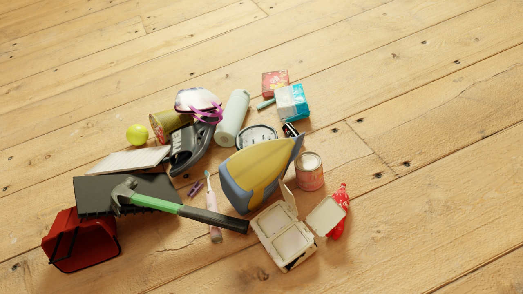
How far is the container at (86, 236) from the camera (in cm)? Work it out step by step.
Endpoints: (41, 245), (120, 246)
Real size ~ 17.8 cm
Size in pixels = sqrt((120 - 41)**2 + (246 - 245)**2) = 79 px
Focal length ~ 370 px
Distance = focal length * real size / size in pixels = 370 * 17.8 / 79 = 83.4 cm
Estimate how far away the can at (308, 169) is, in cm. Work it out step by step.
Endpoints: (308, 151), (308, 191)
Real size ~ 9.6 cm
Size in pixels = 191 - 151 = 40 px
Distance = focal length * real size / size in pixels = 370 * 9.6 / 40 = 88.8 cm
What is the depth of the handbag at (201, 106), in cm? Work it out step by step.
Endpoints: (176, 94), (222, 112)
Real size ~ 14.0 cm
Size in pixels = sqrt((222 - 176)**2 + (112 - 94)**2) = 49 px
Distance = focal length * real size / size in pixels = 370 * 14.0 / 49 = 105.7 cm
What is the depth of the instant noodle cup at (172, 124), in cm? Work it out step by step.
Endpoints: (158, 140), (190, 115)
Real size ~ 12.4 cm
Size in pixels = sqrt((190 - 158)**2 + (140 - 115)**2) = 41 px
Distance = focal length * real size / size in pixels = 370 * 12.4 / 41 = 111.9 cm
